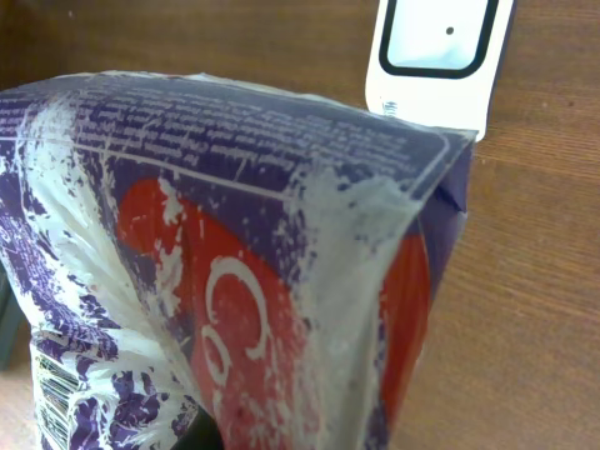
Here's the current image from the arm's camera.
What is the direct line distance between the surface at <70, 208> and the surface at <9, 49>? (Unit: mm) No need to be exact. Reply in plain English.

Close to 831 mm.

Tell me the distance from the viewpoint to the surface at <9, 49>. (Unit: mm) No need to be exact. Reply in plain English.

The surface at <9, 49> sits about 684 mm away.

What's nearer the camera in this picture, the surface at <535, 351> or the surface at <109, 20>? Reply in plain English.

Going with the surface at <535, 351>.

